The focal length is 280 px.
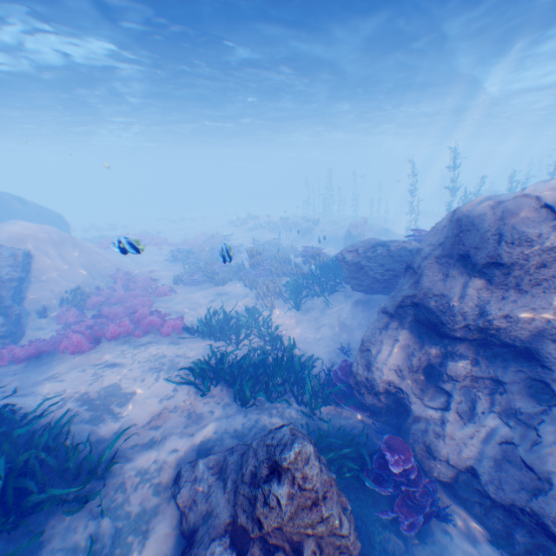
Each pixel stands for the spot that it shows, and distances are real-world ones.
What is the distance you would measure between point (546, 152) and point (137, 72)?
105 metres

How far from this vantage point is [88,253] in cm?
1666

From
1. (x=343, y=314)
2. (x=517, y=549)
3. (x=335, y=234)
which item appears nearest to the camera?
(x=517, y=549)

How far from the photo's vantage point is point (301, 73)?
1848 cm

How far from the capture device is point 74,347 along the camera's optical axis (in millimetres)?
9156

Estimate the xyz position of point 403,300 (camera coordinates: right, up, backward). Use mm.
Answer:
(3224, -569, -7141)

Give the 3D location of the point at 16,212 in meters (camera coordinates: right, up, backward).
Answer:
(-20.75, 5.21, -22.09)

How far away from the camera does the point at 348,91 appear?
22359 mm

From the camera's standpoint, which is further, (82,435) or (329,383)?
(329,383)

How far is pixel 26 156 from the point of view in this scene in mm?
60750

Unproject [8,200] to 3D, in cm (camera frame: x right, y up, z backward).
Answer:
(-2141, 617, -2206)

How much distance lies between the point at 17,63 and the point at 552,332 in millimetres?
26713

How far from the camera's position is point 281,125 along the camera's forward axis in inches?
1361

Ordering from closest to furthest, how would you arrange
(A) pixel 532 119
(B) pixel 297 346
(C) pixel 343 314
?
1. (B) pixel 297 346
2. (C) pixel 343 314
3. (A) pixel 532 119

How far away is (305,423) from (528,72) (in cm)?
2734

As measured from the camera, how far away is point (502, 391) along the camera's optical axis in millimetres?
5961

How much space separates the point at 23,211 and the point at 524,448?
3171cm

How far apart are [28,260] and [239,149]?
50.6 metres

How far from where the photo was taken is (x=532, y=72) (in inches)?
757

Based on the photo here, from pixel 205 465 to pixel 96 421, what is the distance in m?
3.22

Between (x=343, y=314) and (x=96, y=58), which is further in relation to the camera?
(x=96, y=58)

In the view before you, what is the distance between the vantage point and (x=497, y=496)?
5.21 m
